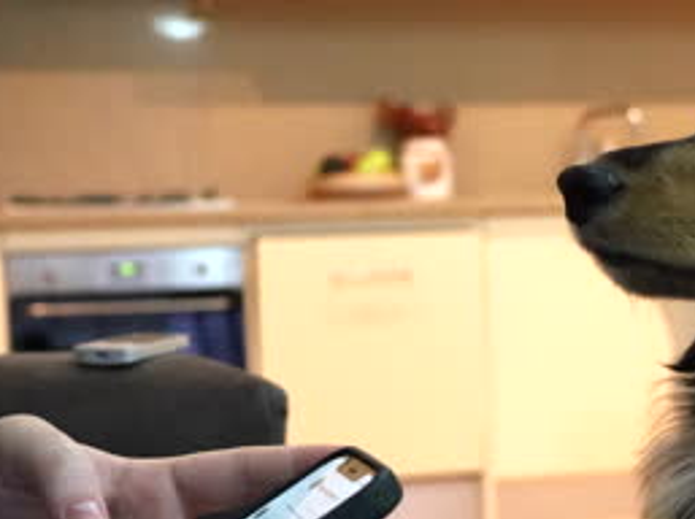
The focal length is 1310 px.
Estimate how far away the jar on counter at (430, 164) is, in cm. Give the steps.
Opposite edges: (427, 136), (427, 201)
Real size ≈ 19.0 cm
Apparent size = 201 − 136 = 65 px
Depth = focal length × real size / apparent size = 1310 × 19.0 / 65 = 382.9 cm
